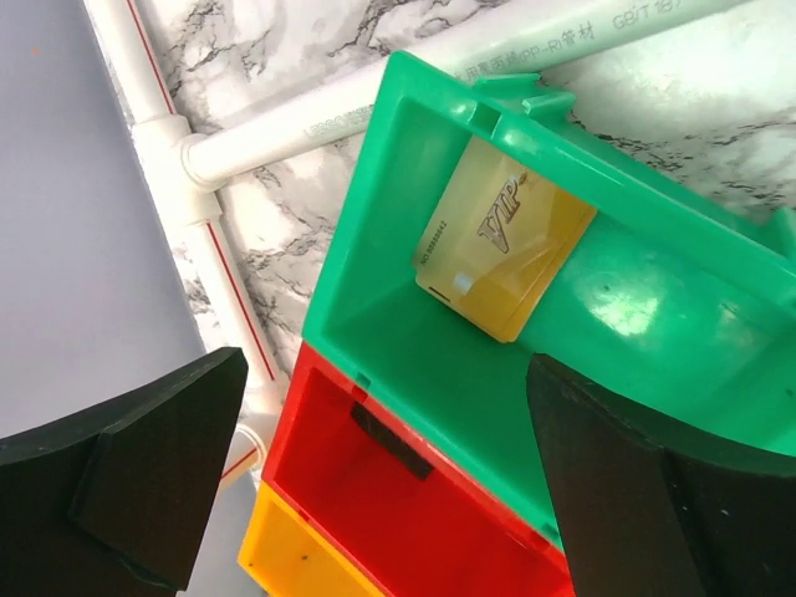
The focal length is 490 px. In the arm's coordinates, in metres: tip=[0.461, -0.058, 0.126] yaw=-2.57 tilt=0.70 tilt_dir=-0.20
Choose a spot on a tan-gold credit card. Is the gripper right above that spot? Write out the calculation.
Tan-gold credit card: pixel (504, 229)
Where the gripper would land: (487, 280)
Gap right in the picture: about 0.006 m
Gap up in the picture: about 0.025 m
Picture right, in the arm's axes = (cos(yaw), sin(yaw)) = (cos(-2.57), sin(-2.57)) = (-0.841, -0.541)
Picture up, in the arm's axes = (-sin(yaw), cos(yaw)) = (0.541, -0.841)
Move = gap right * picture right + gap up * picture up = 0.006 * (-0.841, -0.541) + 0.025 * (0.541, -0.841) = (0.008, -0.024) m
Goal = tip + move = (0.461, -0.058) + (0.008, -0.024) = (0.469, -0.082) m
Length of the move = sqrt(0.008^2 + (-0.024)^2) = 0.025 m
Lined up (within 0.02 m)? 0.025 >= 0.02, so no
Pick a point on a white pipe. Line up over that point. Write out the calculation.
White pipe: pixel (524, 36)
Where the gripper would land: (487, 280)
Gap right in the picture: about 0.011 m
Gap up in the picture: about 0.094 m
Picture right, in the arm's axes = (cos(yaw), sin(yaw)) = (cos(-2.57), sin(-2.57)) = (-0.841, -0.541)
Picture up, in the arm's axes = (-sin(yaw), cos(yaw)) = (0.541, -0.841)
Move = gap right * picture right + gap up * picture up = 0.011 * (-0.841, -0.541) + 0.094 * (0.541, -0.841) = (0.042, -0.085) m
Goal = tip + move = (0.461, -0.058) + (0.042, -0.085) = (0.503, -0.143) m
Length of the move = sqrt(0.042^2 + (-0.085)^2) = 0.095 m
Lined up before the move (within 0.02 m)? 0.095 >= 0.02, so no
